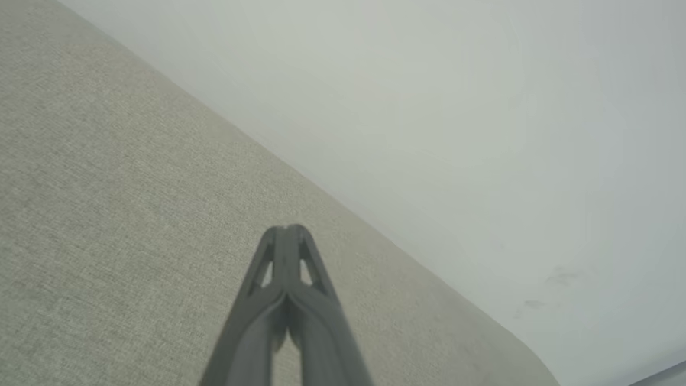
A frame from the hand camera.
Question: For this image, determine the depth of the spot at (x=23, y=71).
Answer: 24.2 centimetres

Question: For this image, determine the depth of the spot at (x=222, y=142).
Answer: 37.2 centimetres

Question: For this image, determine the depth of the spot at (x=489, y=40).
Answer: 59.1 centimetres

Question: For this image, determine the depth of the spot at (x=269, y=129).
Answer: 63.3 centimetres

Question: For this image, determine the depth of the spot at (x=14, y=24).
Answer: 27.5 centimetres

